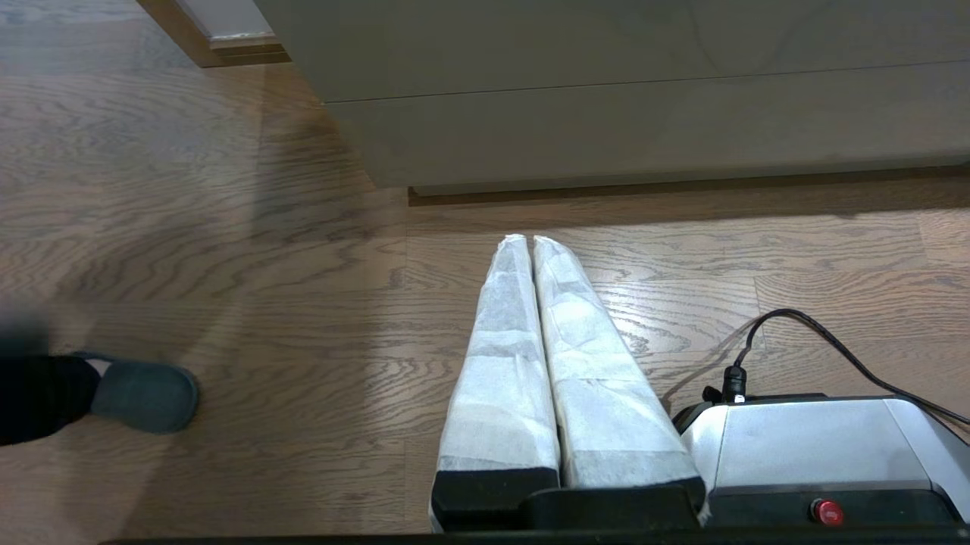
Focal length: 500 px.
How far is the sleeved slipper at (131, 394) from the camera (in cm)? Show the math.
Real size ≈ 10.8 cm
Edge pixels: (127, 425), (137, 362)
Size in pixels = √((137 - 127)² + (425 - 362)²) = 64 px
Distance = focal length × real size / size in pixels = 500 × 10.8 / 64 = 84.4 cm
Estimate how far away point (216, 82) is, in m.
1.056
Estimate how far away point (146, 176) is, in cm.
100.5
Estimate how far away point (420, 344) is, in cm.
88.1
